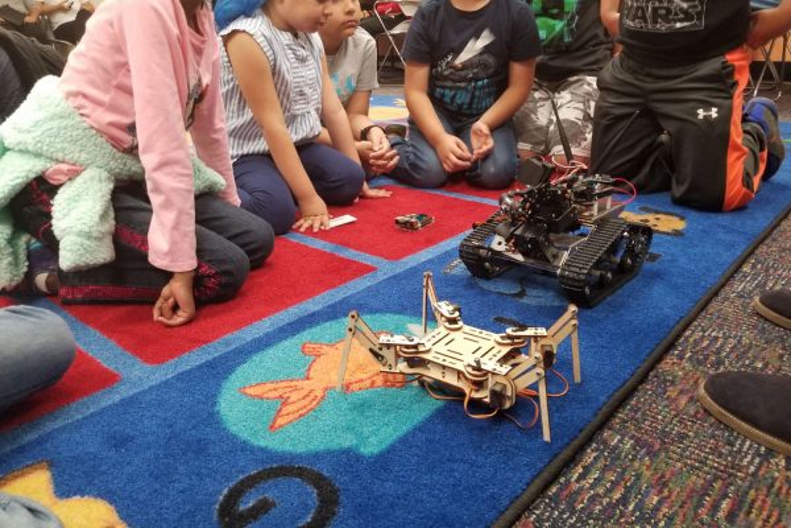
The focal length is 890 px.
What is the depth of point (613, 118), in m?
1.928
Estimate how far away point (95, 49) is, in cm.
133.8
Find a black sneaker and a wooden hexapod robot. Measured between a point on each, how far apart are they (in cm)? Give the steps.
Black sneaker: at (770, 131), depth ≈ 193.7 cm
Wooden hexapod robot: at (469, 354), depth ≈ 113.3 cm
Difference across the image ≈ 82.6 cm
Depth difference = 193.7 - 113.3 = 80.4 cm
Distance = √(difference across the image² + depth difference²) = √(82.6² + 80.4²) = 115.3 cm
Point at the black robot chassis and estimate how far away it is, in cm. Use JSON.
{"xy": [562, 238], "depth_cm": 142.7}
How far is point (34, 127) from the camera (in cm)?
135.1
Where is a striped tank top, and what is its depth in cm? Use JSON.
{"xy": [286, 85], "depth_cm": 174.8}
